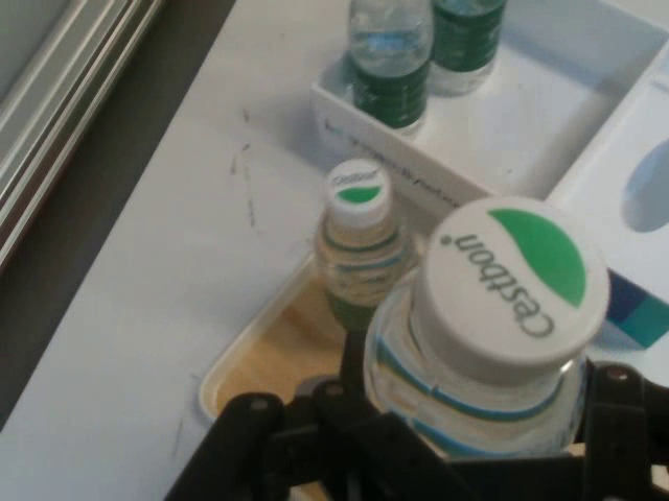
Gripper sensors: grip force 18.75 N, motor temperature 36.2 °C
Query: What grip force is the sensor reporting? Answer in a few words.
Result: 18.75 N
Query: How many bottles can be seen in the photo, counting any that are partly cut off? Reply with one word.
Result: Four
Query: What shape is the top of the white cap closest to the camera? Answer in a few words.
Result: Round, like a disc
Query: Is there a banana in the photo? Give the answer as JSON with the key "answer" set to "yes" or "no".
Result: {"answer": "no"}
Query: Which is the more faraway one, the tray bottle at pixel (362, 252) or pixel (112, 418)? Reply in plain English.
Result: pixel (112, 418)
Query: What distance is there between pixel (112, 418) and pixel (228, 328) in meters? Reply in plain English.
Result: Around 0.104 m.
